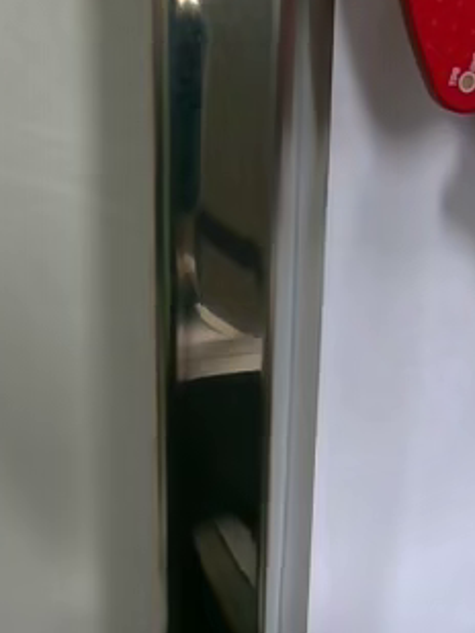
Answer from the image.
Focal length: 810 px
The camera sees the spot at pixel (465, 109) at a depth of 10.8 centimeters.
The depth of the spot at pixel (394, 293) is 12.1 centimeters.
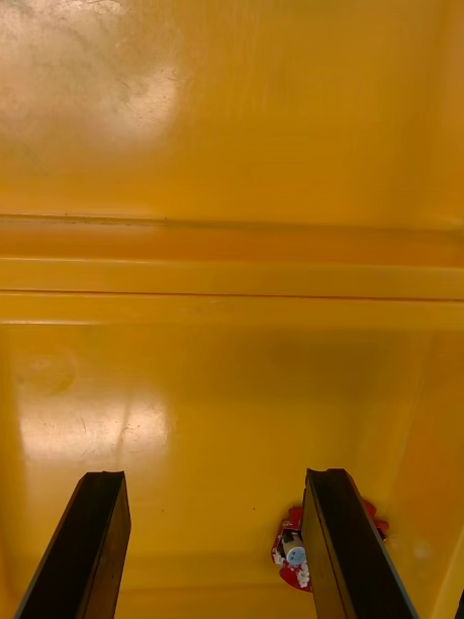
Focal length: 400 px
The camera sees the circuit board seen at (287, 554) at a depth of 29.7 centimeters.
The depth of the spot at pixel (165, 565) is 32.3 centimeters.
